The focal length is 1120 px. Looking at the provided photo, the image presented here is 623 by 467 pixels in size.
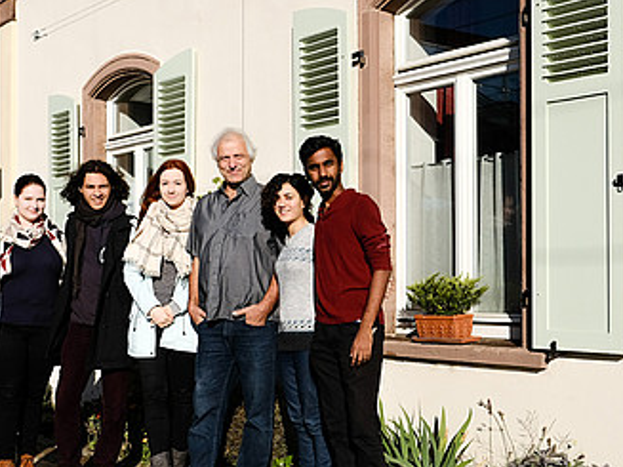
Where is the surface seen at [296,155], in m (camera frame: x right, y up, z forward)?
(-0.11, 0.54, 7.73)

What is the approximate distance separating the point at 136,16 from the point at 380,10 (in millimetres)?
3388

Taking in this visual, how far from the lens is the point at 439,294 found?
6342 mm

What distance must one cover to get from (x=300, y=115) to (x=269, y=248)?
1.75m

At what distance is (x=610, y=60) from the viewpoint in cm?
549

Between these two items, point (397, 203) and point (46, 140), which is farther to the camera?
point (46, 140)

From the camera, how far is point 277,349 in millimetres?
6106

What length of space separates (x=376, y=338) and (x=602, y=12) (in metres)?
1.98

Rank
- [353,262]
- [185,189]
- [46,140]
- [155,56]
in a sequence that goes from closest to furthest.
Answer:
[353,262] → [185,189] → [155,56] → [46,140]

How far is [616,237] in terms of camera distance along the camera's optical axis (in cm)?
545

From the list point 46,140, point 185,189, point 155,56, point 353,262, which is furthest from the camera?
point 46,140

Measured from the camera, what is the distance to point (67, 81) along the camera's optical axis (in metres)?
11.0

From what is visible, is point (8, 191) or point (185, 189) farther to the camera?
point (8, 191)

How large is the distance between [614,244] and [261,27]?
11.8 ft

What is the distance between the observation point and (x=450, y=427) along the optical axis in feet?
20.9

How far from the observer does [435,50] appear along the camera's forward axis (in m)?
7.12

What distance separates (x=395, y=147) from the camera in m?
7.16

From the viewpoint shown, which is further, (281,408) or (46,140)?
(46,140)

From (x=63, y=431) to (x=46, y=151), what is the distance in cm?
524

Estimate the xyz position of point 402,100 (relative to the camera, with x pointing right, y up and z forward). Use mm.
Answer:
(588, 858, 7182)

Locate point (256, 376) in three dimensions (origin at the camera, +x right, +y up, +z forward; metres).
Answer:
(-0.30, -0.78, 6.13)

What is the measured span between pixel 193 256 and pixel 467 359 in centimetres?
164

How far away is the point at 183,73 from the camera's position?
29.5 feet
